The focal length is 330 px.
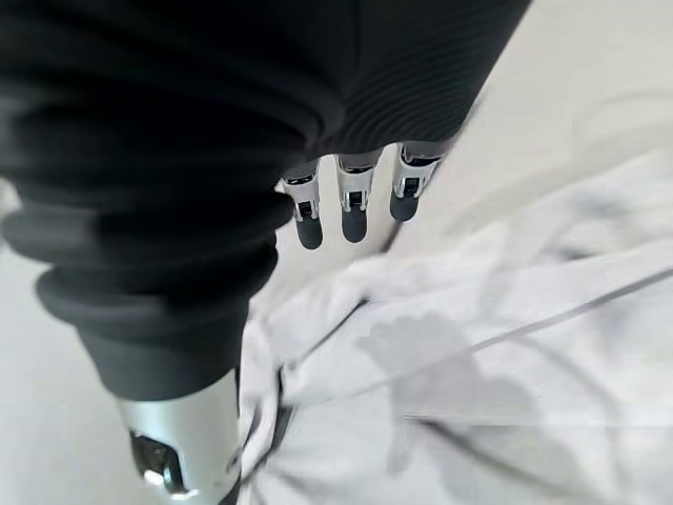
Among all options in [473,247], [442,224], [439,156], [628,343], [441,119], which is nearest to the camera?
[441,119]

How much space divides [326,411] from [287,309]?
0.110 metres

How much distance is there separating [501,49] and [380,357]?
26.2 centimetres

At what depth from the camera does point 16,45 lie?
0.037m

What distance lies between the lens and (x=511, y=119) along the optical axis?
0.361 m

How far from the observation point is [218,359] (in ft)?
0.215

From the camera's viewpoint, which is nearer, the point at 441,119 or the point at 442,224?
the point at 441,119

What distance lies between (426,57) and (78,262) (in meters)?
0.070

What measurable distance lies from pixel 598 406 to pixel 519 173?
217 mm

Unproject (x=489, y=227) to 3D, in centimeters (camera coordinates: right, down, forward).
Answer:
(14.3, -3.4, 28.1)

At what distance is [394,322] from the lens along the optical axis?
29.1cm

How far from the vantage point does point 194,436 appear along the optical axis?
7.0 cm

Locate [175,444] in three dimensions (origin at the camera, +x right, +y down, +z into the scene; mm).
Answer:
(-29, 36, 68)

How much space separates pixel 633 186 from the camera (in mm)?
225

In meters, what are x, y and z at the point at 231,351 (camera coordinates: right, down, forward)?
(-0.018, 0.017, 0.068)

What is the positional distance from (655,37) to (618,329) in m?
0.306

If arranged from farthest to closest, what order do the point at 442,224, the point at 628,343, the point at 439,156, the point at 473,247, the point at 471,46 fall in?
the point at 442,224 → the point at 473,247 → the point at 628,343 → the point at 439,156 → the point at 471,46

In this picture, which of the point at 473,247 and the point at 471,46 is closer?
the point at 471,46

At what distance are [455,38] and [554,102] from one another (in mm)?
375

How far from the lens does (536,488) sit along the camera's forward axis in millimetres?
211

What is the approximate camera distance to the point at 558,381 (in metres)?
0.219

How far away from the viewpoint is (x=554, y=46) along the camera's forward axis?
0.374 m

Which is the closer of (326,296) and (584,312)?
(584,312)
